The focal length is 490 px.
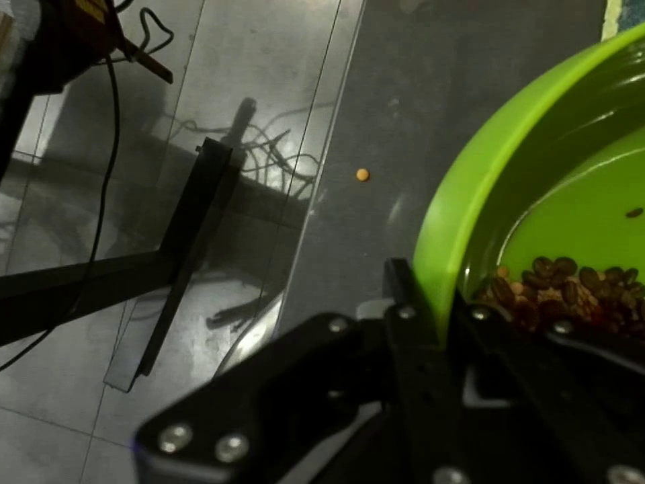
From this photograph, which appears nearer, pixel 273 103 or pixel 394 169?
pixel 394 169

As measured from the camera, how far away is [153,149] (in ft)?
3.706

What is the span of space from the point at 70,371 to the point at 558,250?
121.5cm

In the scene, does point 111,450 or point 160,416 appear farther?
point 111,450

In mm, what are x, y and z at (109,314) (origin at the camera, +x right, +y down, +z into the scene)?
(-493, 169, 1150)

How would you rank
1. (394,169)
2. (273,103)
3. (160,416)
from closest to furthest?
(160,416) < (394,169) < (273,103)

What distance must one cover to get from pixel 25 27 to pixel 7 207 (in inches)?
42.24

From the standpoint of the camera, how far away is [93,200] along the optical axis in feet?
3.756

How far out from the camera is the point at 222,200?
112.0cm

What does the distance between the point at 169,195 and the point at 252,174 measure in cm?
19.8

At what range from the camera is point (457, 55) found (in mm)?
244

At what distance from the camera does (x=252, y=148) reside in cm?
111.7

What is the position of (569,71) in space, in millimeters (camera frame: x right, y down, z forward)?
(63, -44, 125)

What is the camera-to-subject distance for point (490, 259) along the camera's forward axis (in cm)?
19.8

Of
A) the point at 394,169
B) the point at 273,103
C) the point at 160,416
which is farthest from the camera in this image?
the point at 273,103

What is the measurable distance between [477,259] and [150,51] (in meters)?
1.119

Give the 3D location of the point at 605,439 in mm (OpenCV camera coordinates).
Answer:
(43, 30, 75)

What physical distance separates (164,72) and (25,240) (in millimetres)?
892

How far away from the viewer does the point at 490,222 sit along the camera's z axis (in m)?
0.188

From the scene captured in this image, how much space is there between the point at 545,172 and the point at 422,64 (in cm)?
9.2

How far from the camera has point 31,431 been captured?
46.09 inches

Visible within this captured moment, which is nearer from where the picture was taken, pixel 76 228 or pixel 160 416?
pixel 160 416

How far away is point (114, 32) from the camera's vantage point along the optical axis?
13.67 inches
